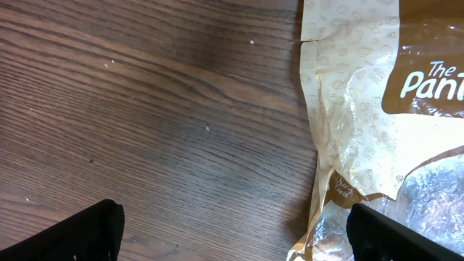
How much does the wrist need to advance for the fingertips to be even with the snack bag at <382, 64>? 4.4 cm
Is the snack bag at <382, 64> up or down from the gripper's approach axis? up
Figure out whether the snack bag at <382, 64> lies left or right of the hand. right
